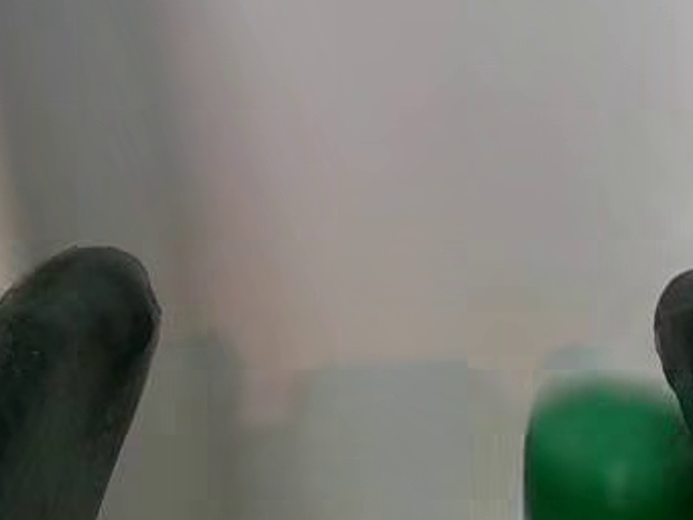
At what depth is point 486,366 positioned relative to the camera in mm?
202

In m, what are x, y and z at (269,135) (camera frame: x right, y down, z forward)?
(-0.016, -0.027, 0.175)

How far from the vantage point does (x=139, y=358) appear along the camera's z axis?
94mm

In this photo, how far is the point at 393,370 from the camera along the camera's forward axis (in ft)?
0.657

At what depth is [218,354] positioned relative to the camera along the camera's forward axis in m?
0.190

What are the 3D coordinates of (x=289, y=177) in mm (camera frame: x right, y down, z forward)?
(-12, -18, 180)

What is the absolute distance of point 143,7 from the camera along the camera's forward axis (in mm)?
158

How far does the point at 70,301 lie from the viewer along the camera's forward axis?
83mm

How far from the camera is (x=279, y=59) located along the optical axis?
0.170 metres

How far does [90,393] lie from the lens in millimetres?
78

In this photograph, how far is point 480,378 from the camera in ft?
0.666

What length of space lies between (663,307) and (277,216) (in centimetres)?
9.8

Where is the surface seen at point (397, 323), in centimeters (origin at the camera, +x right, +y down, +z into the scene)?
(1.2, 1.5, 19.7)
